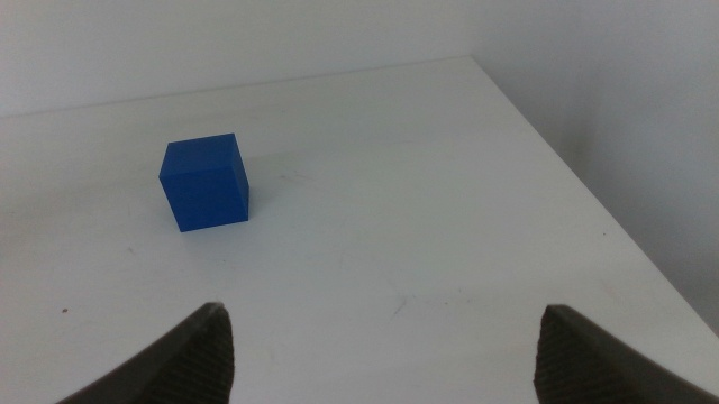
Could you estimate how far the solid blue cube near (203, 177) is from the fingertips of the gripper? 27.1 cm.
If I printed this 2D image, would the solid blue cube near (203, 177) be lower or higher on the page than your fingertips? Higher.
